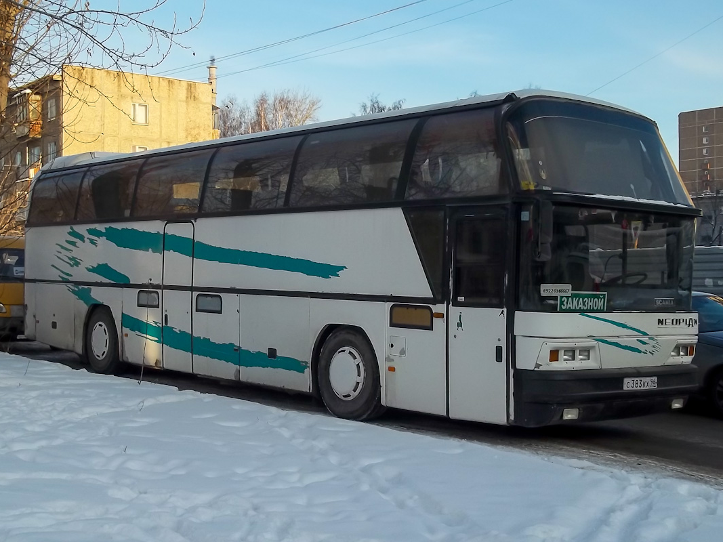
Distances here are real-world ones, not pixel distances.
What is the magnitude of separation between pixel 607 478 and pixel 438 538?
1976mm

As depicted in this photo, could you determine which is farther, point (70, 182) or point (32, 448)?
point (70, 182)

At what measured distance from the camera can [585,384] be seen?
8.48 m

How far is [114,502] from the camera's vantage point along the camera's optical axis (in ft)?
19.0

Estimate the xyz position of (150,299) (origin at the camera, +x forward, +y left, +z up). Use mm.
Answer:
(13732, 3299, -440)

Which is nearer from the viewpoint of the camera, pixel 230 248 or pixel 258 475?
pixel 258 475

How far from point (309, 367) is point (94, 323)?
5.83 meters

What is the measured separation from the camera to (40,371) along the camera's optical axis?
1213 centimetres

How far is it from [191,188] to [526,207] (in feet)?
20.3

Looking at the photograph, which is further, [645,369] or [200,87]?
[200,87]

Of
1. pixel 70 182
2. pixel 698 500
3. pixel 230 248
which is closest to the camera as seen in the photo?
pixel 698 500

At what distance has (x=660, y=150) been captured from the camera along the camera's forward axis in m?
9.67

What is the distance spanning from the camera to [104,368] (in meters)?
15.0

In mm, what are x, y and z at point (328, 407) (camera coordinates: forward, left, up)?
(10647, 403, -1656)

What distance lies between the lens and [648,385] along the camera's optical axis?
8994 mm

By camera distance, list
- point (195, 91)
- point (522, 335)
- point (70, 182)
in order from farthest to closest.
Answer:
point (195, 91) > point (70, 182) > point (522, 335)

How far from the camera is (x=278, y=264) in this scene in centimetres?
1134

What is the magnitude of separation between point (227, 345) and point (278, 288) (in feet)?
4.72

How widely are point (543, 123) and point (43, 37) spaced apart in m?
7.59

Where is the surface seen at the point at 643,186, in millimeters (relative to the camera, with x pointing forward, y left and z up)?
(9228, -2960, 886)

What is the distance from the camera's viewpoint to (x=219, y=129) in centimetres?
7446

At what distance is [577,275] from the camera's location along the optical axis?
8.55m

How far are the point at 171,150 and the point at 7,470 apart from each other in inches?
320
